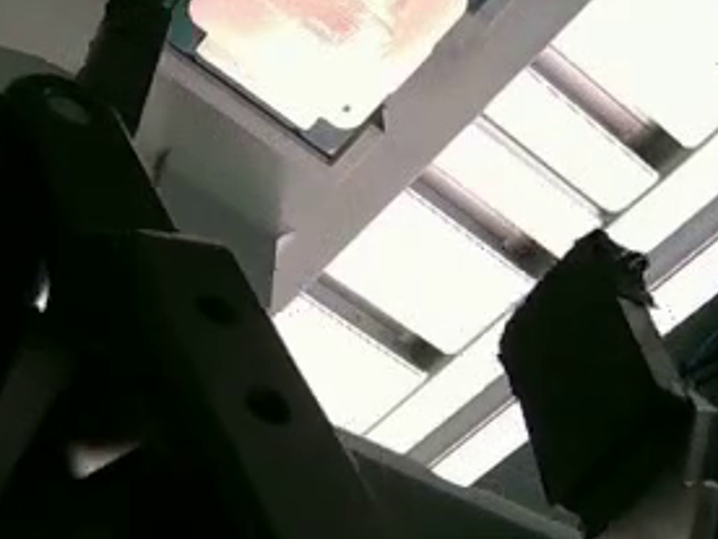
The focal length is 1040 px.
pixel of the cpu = (329, 1)
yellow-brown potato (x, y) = Not found
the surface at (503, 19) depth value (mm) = 213
